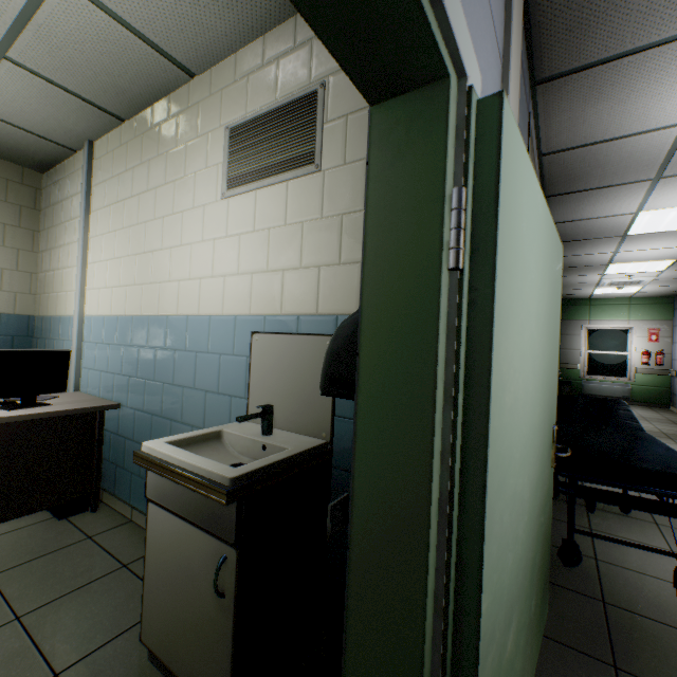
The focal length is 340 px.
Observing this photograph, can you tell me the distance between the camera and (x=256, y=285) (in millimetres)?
2000

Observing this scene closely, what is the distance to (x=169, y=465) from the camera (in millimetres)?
1307

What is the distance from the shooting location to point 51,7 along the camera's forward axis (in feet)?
6.35

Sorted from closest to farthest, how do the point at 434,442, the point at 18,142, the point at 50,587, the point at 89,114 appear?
the point at 434,442, the point at 50,587, the point at 89,114, the point at 18,142

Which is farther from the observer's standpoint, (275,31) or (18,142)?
(18,142)

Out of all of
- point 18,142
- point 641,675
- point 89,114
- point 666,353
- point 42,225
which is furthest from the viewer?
point 666,353

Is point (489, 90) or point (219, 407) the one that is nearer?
point (489, 90)

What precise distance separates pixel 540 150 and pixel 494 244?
10.3 feet

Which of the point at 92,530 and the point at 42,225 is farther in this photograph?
the point at 42,225

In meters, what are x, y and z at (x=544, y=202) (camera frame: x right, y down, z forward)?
(0.79, -0.52, 1.30)

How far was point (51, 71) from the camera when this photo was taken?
7.91 ft

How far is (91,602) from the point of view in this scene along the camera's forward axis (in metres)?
1.82

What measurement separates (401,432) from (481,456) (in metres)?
0.19

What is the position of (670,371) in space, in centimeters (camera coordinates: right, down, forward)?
(960, 96, 980)

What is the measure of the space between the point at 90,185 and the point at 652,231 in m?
7.11

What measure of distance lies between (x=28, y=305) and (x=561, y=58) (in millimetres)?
5530

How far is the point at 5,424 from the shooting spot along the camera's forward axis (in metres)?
2.28

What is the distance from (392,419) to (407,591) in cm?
38

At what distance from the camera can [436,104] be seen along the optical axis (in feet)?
2.52

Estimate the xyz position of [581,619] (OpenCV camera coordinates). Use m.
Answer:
(1.34, 1.55, 1.87)

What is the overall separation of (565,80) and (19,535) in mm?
4880

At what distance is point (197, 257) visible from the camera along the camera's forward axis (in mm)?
2326

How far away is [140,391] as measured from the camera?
267 centimetres
